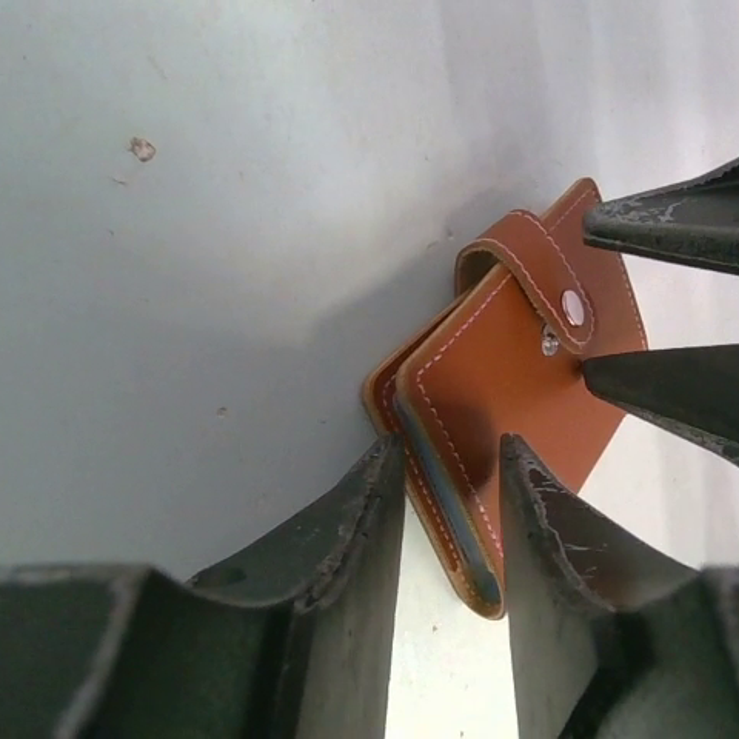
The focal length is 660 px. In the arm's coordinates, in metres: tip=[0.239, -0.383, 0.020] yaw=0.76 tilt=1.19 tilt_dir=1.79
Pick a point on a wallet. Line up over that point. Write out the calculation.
Wallet: pixel (479, 381)
Where the gripper would land: (450, 450)
Offset right in the picture ≈ 0.003 m
Offset up in the picture ≈ 0.015 m
Picture right, in the arm's axes = (cos(yaw), sin(yaw)) = (cos(0.76), sin(0.76)) = (0.725, 0.689)
Picture up, in the arm's axes = (-sin(yaw), cos(yaw)) = (-0.689, 0.725)
Move = offset right · picture right + offset up · picture up = 0.003 · (0.725, 0.689) + 0.015 · (-0.689, 0.725) = (-0.008, 0.013) m
New position = tip + move = (0.239, -0.383) + (-0.008, 0.013) = (0.231, -0.370) m
Length of the move = √((-0.008)² + 0.013²) = 0.015 m
Lined up to begin with (within 0.02 m)? 0.015 < 0.02, so yes
